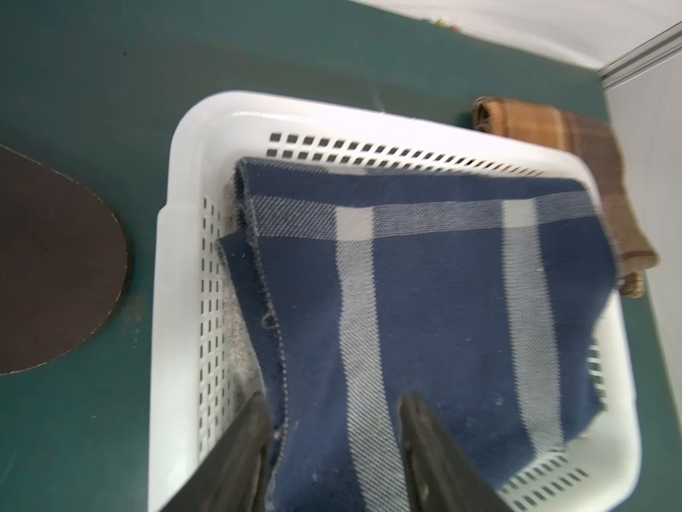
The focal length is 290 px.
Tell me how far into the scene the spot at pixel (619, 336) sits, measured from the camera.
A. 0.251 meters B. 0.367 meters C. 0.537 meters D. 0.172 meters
A.
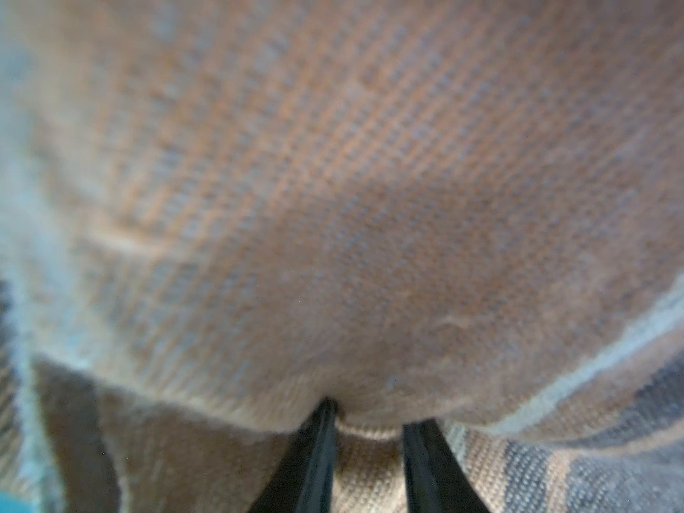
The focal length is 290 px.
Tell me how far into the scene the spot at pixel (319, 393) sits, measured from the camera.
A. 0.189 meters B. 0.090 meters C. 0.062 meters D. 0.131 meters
B.
